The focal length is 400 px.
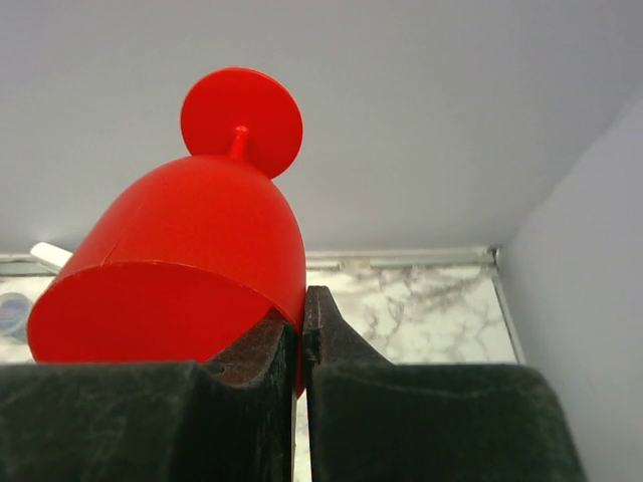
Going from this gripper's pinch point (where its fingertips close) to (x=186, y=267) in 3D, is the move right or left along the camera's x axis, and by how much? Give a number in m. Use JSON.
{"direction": "left", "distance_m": 0.026}

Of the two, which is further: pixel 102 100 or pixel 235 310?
pixel 102 100

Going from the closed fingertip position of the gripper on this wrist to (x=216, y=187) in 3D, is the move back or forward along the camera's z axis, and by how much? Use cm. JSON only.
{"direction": "back", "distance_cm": 2.6}

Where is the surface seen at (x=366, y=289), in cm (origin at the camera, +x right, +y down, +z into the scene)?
(7.0, 7.6, 64.6)

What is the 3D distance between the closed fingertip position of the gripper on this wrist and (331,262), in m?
0.522

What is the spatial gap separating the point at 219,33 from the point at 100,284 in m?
0.320

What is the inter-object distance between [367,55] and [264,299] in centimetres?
33.7

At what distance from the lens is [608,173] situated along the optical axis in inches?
18.76

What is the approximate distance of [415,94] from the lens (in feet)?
1.372

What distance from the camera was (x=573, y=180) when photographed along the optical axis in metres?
0.536

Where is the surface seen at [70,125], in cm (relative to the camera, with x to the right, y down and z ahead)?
(-27.3, -12.8, 42.3)

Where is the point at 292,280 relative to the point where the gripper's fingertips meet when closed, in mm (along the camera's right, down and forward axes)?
(-2, -7, -30)

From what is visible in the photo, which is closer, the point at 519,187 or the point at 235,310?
the point at 235,310

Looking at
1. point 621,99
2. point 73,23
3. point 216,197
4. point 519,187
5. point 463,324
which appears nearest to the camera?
point 216,197

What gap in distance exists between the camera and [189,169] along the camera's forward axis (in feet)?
0.430

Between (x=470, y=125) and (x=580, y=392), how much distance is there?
38.8 centimetres

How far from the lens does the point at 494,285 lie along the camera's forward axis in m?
0.668

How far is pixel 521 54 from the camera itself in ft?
1.261

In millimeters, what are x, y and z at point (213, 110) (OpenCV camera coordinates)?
(-62, -74, 222)

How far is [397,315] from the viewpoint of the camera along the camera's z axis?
626mm

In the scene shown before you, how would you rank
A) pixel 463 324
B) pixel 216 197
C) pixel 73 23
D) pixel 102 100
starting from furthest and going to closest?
1. pixel 463 324
2. pixel 102 100
3. pixel 73 23
4. pixel 216 197

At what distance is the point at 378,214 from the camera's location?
0.607m

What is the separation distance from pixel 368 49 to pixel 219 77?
207 mm

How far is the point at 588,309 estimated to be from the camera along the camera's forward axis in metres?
0.513

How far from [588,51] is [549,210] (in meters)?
0.260

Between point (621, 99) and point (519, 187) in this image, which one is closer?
point (621, 99)

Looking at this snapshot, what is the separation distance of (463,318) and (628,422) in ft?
0.774
